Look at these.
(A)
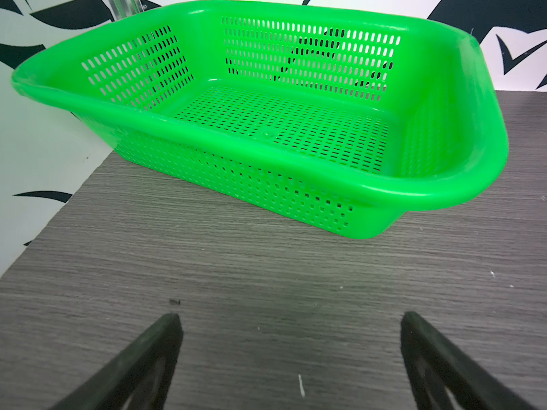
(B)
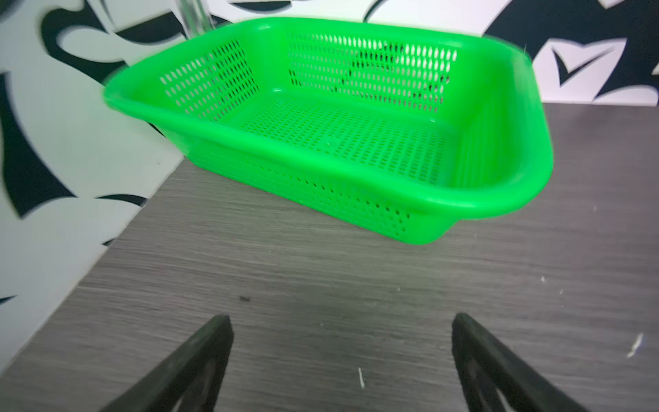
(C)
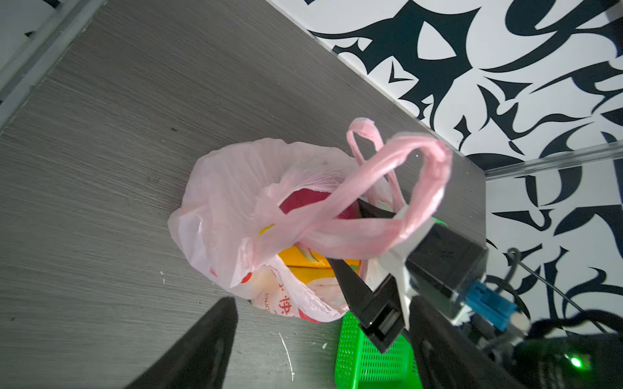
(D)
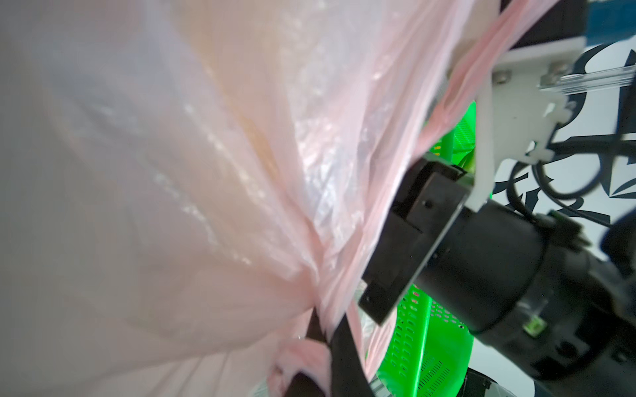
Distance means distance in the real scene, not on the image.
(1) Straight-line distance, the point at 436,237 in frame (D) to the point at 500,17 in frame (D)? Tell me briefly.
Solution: About 7.2 centimeters, straight-line.
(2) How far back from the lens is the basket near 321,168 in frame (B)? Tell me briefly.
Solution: Depth: 14.0 centimeters.
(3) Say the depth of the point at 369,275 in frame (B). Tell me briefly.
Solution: Its depth is about 19.3 centimeters.
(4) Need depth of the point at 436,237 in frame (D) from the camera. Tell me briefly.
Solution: Roughly 8.4 centimeters.
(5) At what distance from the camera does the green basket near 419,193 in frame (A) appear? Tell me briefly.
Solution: Estimated at 9.5 centimeters.
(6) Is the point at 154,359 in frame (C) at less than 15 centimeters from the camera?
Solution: no
